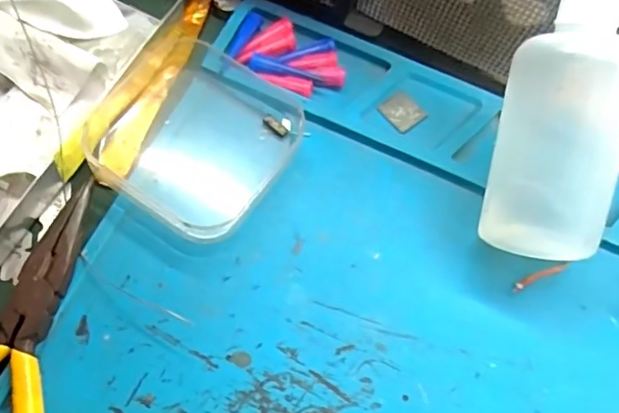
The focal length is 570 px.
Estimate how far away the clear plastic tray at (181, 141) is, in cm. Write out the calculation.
Opposite edges: (144, 78), (284, 169)
Actual span ~ 5.9 cm
Span in pixels = sqrt((284 - 144)**2 + (169 - 78)**2) = 167 px
Distance = focal length * actual span / span in pixels = 570 * 5.9 / 167 = 20.1 cm
